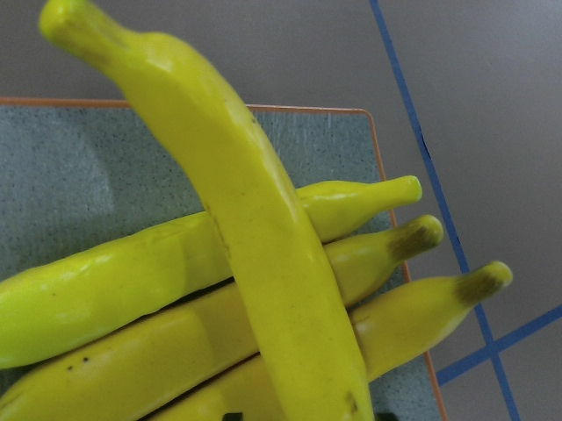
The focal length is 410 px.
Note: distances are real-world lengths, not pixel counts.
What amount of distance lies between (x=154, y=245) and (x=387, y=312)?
106 millimetres

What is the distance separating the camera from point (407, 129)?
1.175 ft

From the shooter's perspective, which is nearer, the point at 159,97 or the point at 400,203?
the point at 159,97

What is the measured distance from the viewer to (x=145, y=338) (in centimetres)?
15.7

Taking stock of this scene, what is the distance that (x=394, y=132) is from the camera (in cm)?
35.1

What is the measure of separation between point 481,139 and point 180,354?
0.359 meters

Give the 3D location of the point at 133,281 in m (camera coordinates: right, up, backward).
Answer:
(-0.057, -0.027, -0.159)

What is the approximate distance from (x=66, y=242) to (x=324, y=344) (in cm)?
12.0

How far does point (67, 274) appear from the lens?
150 mm

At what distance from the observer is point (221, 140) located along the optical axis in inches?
5.64

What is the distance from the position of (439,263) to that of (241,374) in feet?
0.740

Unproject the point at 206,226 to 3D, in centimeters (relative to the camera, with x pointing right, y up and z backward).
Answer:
(-3.2, -0.6, -17.7)

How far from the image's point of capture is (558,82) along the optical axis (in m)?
0.489

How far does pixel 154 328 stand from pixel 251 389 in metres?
0.046

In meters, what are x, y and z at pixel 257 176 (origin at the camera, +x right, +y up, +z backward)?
(-0.008, 0.013, -0.147)

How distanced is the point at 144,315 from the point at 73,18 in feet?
0.360

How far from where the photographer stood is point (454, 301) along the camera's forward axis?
0.183m

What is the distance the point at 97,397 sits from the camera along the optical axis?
0.143m

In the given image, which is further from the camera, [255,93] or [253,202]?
[255,93]

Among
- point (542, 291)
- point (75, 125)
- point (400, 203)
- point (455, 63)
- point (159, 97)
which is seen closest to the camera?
point (159, 97)

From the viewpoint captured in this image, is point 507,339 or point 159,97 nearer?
point 159,97

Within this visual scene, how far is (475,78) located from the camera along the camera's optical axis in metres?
0.418

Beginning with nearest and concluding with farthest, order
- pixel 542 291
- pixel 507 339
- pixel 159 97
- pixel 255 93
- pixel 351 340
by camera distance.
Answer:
pixel 159 97 → pixel 351 340 → pixel 255 93 → pixel 507 339 → pixel 542 291
